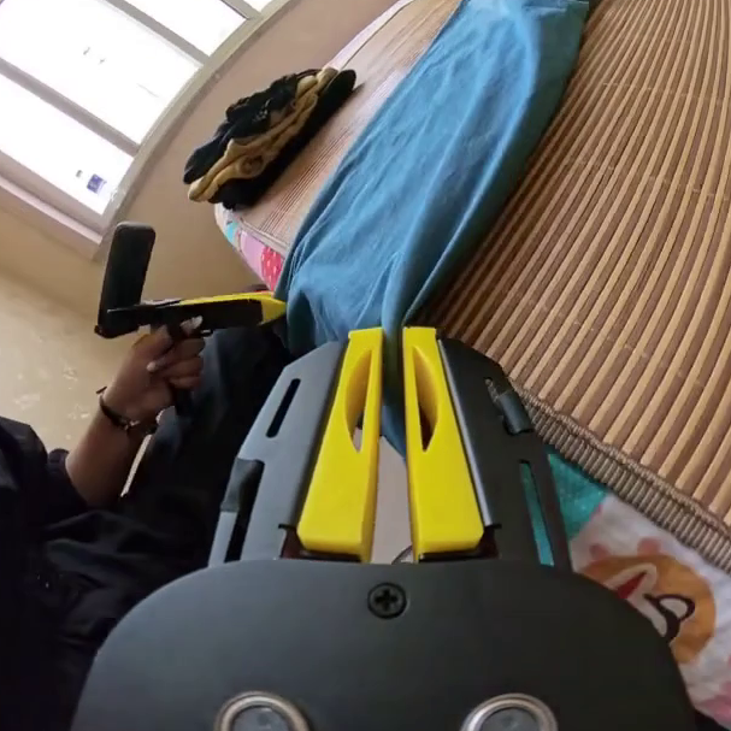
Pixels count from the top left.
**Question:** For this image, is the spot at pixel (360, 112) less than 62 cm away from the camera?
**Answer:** Yep

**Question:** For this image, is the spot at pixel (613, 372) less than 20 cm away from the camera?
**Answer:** Yep

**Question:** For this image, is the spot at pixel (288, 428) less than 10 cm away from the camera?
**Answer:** Yep

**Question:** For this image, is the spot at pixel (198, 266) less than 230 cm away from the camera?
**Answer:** Yep

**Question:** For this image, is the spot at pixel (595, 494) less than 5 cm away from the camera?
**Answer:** Nope

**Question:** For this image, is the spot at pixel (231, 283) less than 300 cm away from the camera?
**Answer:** Yep

